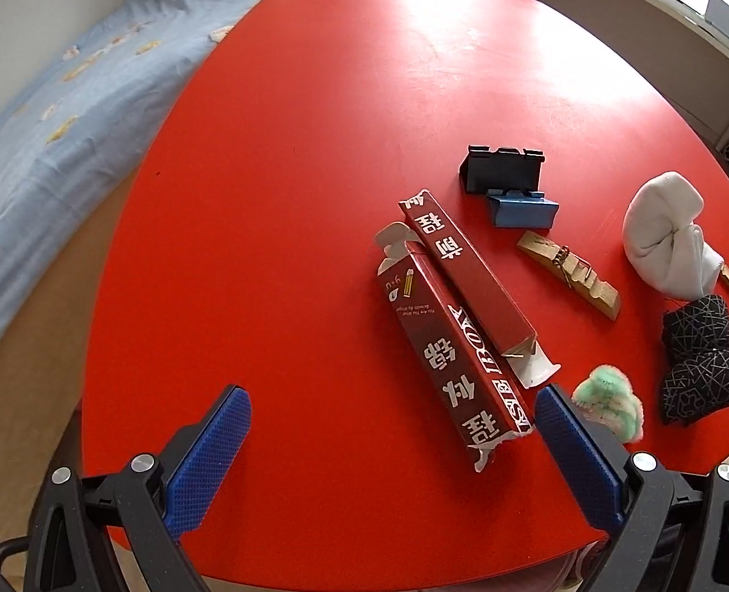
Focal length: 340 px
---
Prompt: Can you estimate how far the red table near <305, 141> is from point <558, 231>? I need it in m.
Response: around 0.149 m

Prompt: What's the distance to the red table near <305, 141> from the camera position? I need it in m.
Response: around 0.185 m

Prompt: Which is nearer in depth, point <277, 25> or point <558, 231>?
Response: point <558, 231>

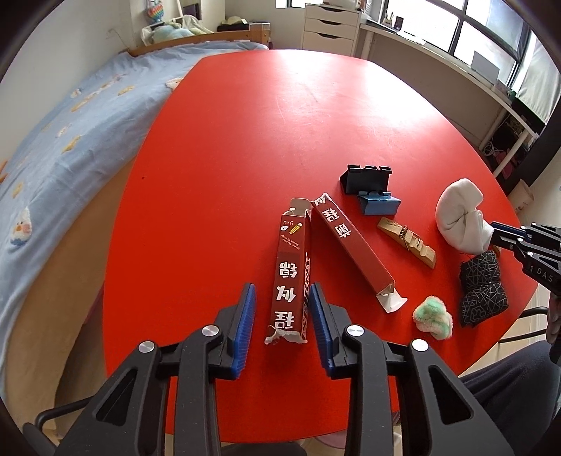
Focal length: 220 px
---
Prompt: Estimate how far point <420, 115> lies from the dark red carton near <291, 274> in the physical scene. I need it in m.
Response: around 0.382 m

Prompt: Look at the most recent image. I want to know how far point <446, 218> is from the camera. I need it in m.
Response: around 0.147 m

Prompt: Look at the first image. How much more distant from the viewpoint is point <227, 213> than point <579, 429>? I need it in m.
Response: around 0.085 m

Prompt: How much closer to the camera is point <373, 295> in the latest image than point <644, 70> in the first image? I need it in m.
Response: 0.920 m

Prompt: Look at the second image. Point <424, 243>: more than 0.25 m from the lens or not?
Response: no

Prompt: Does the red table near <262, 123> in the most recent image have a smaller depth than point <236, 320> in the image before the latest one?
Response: no

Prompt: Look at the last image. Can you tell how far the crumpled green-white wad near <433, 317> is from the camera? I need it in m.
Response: around 0.106 m

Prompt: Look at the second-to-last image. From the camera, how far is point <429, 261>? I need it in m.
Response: around 0.130 m

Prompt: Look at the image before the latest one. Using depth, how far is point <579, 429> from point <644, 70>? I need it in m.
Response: around 2.116 m

